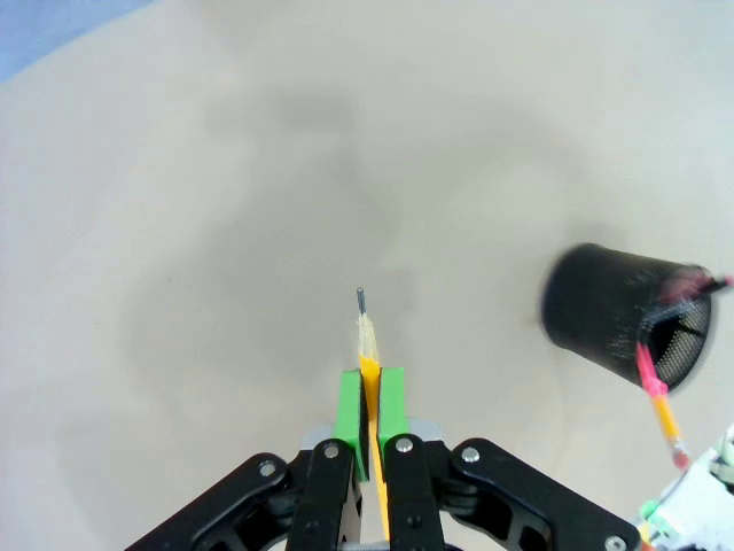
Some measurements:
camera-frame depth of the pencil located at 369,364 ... 15 centimetres
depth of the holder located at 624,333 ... 20 centimetres
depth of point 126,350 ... 22 centimetres
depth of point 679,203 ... 29 centimetres
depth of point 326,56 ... 21 centimetres
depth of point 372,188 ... 23 centimetres
